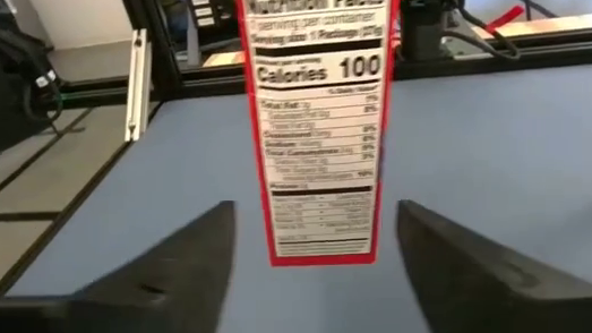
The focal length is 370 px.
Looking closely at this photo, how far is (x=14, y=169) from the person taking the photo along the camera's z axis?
2197mm

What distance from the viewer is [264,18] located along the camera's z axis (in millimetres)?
90

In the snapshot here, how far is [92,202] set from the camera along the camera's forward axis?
36.8cm

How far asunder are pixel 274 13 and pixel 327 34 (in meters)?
0.014

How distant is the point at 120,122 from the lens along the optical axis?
520 mm

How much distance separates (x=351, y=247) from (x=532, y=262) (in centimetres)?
7.7

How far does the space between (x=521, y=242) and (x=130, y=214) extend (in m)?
0.324

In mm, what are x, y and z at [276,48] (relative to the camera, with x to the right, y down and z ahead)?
(-5, -31, 95)

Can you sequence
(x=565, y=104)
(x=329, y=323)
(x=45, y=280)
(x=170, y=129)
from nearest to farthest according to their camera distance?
(x=329, y=323), (x=45, y=280), (x=565, y=104), (x=170, y=129)

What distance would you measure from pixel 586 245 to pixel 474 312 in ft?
0.783

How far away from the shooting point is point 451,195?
0.302 meters

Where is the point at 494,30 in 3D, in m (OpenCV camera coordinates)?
(0.251, -0.173, 0.462)

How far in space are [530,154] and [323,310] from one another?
237 millimetres

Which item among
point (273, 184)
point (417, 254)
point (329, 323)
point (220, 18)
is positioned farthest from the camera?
point (220, 18)

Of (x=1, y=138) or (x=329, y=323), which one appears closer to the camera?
(x=329, y=323)

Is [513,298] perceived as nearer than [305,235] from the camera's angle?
Yes

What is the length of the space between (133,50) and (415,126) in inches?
14.85

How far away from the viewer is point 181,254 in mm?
70

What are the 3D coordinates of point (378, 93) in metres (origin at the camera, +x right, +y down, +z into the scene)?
(0.023, -0.021, 0.103)

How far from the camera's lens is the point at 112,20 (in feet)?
11.533

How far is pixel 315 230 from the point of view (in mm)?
136

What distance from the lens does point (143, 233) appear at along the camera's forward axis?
31.9 cm

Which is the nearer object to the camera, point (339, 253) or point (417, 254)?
point (417, 254)
